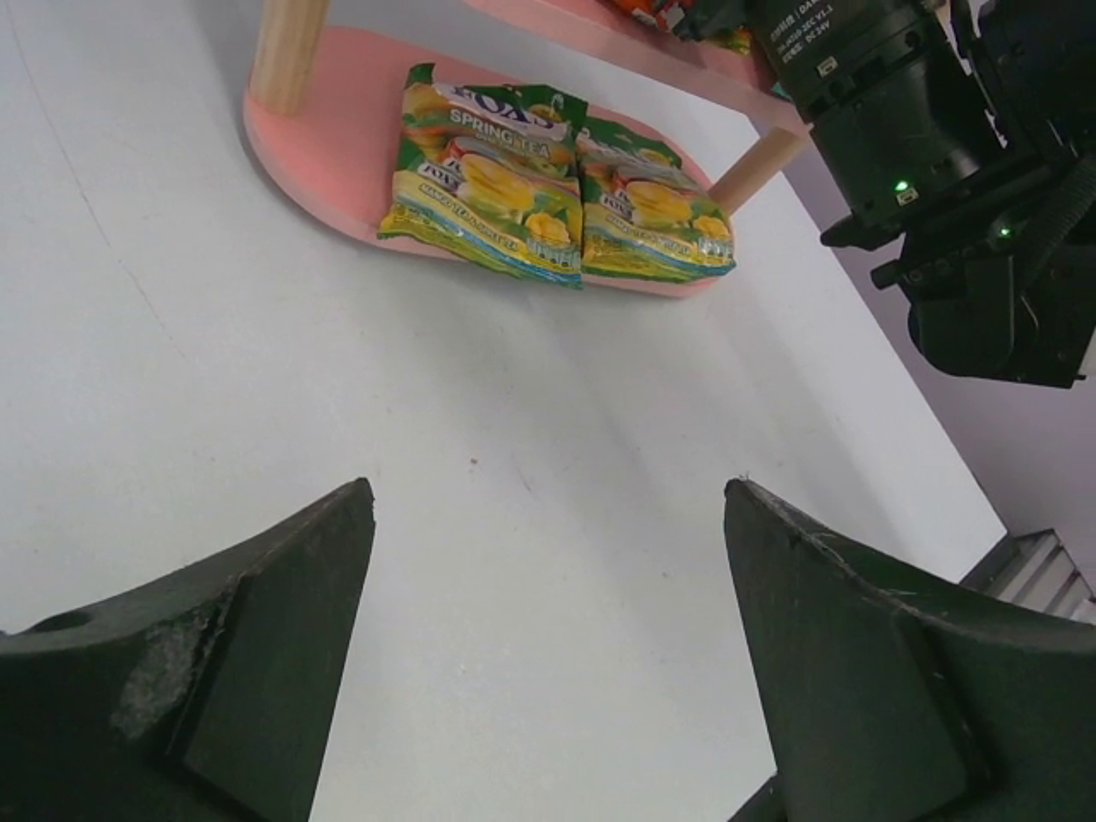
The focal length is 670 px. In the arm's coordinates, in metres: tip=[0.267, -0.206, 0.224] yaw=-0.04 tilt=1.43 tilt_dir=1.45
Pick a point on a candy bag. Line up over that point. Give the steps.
Candy bag: pixel (485, 184)
Spot straight below the gripper: (331, 657)
Offset right in the picture ≈ 0.036 m
Offset up in the picture ≈ 0.273 m
Picture right, in the arm's axes = (cos(yaw), sin(yaw)) = (cos(-0.04), sin(-0.04)) = (0.999, -0.040)
Picture up, in the arm's axes = (-sin(yaw), cos(yaw)) = (0.040, 0.999)
Move = offset right · picture right + offset up · picture up = 0.036 · (0.999, -0.040) + 0.273 · (0.040, 0.999) = (0.047, 0.271) m
Goal = tip + move = (0.267, -0.206) + (0.047, 0.271) = (0.314, 0.065) m
Distance to move = √(0.047² + 0.271²) = 0.275 m
Already lined up (within 0.02 m)? 0.275 ≥ 0.02, so no
